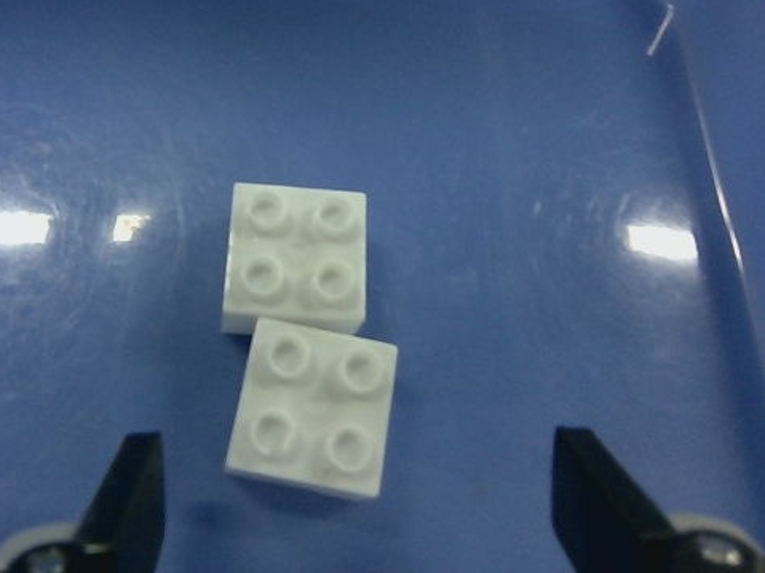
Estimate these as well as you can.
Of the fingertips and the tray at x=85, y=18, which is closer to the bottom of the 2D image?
The fingertips.
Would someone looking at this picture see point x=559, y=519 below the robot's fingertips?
Yes.
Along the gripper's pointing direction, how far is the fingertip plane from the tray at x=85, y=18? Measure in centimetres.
6.7 cm.
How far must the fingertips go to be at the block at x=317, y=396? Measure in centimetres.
1.5 cm.
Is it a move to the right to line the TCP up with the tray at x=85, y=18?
No.
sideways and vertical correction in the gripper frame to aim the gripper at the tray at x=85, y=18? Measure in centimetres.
7.4 cm to the left, then 10.1 cm up.
